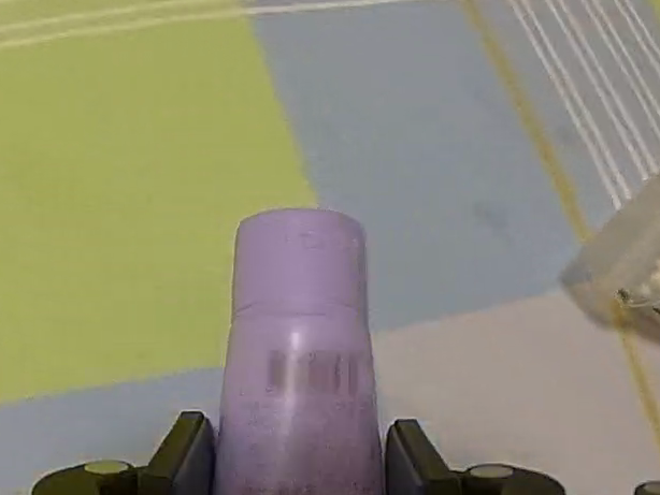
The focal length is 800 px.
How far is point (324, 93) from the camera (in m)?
0.209
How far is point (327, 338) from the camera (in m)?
0.148
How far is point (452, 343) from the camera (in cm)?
18.7
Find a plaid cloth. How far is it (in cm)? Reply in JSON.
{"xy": [2, 160], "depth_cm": 18.4}
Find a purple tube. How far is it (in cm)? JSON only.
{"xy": [296, 375], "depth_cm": 14.3}
